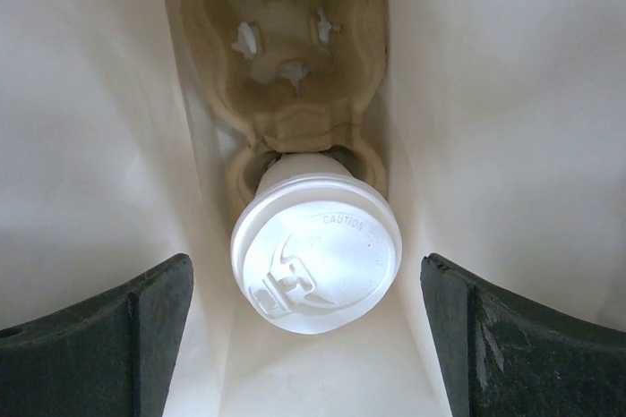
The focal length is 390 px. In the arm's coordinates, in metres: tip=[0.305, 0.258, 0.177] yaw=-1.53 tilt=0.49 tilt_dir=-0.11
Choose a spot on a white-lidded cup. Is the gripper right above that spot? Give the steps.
White-lidded cup: pixel (315, 248)
Where the gripper would land: (301, 220)
Error right in the image: about 0.006 m
Error up in the image: about -0.015 m
Image right, in the arm's axes = (cos(yaw), sin(yaw)) = (cos(-1.53), sin(-1.53)) = (0.041, -0.999)
Image up, in the arm's axes = (-sin(yaw), cos(yaw)) = (0.999, 0.041)
Move = error right * image right + error up * image up = 0.006 * (0.041, -0.999) + (-0.015) * (0.999, 0.041) = (-0.015, -0.007) m
New position = tip + move = (0.305, 0.258) + (-0.015, -0.007) = (0.290, 0.251) m
Length of the move = sqrt((-0.015)^2 + (-0.007)^2) = 0.017 m
Lined up (within 0.02 m)? 0.017 < 0.02, so yes
